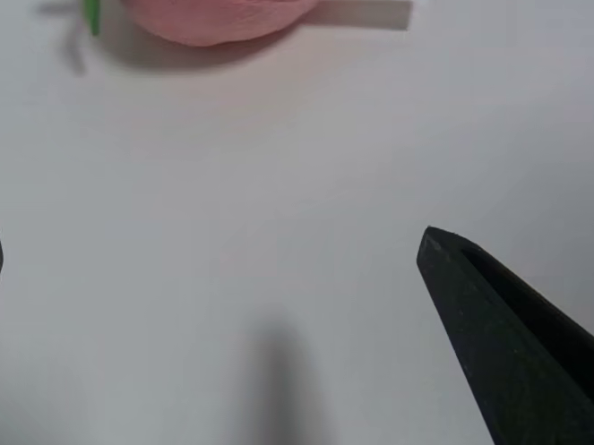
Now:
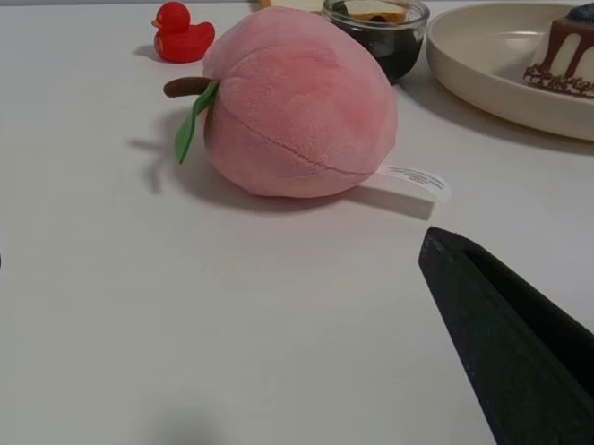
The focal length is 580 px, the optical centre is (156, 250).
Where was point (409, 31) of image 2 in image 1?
out of view
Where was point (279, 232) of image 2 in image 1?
[230, 92]
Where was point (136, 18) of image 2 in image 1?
out of view
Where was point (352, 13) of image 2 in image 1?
out of view
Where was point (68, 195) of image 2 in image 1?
out of view
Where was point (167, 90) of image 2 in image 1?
out of view
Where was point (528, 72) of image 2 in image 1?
out of view
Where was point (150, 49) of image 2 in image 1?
out of view
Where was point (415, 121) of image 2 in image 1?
out of view
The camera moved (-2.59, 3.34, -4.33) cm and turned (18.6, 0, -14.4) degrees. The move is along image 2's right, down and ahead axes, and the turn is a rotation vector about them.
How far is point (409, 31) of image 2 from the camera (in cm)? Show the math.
Match in image 1: out of view, so can't triangulate
Depth by eye ≈ 41.5 cm
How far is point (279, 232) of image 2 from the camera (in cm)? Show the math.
Match in image 1: (230, 92)
Lens distortion: small
With the camera's turn undone = (230, 92) rotated by (-18.6, 0, 14.4) degrees = (241, 305)
Disparity in y = 305 - 232 = 73 px
Pixels from centre = 305 - 250 = 55 px
Depth = (focal length · move down - pixels from centre · move ahead) / disparity = (580 · 3.34 - 55 · (-4.33)) / 73 = (1937.2 - (-238.15)) / 73 = 2175.35 / 73 = 29.8 cm
